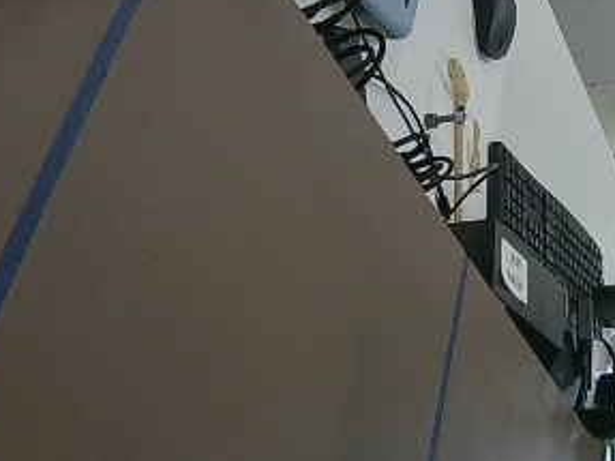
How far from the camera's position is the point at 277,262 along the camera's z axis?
584 mm

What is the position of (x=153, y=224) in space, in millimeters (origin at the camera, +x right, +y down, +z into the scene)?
(-73, -3, 495)

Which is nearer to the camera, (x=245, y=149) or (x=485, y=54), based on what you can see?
(x=245, y=149)

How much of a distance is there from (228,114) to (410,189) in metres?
0.226

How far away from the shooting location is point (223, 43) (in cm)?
55.9

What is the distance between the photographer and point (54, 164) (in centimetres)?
44.5

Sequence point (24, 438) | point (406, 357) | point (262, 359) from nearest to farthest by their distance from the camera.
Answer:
point (24, 438) → point (262, 359) → point (406, 357)

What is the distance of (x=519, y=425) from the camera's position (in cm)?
89.0

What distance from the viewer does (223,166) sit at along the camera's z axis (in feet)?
1.800

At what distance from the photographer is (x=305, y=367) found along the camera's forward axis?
1.958 ft

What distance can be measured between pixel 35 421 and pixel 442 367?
40.2 centimetres

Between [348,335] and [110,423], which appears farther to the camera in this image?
[348,335]

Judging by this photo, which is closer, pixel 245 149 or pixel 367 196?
pixel 245 149

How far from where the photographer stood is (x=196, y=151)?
1.739ft

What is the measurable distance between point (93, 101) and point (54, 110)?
2.5 centimetres

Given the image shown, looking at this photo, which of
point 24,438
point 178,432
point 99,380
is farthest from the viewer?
point 178,432

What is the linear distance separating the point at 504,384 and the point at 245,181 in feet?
1.323

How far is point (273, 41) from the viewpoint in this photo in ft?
1.975

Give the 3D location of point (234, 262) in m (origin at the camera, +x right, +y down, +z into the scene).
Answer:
(-0.038, 0.017, 0.547)

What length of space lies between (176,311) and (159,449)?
2.60 inches

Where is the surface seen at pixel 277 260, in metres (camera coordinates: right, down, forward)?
(-0.017, 0.017, 0.584)

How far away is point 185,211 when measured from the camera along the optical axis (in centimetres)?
51.6

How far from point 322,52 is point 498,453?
393mm
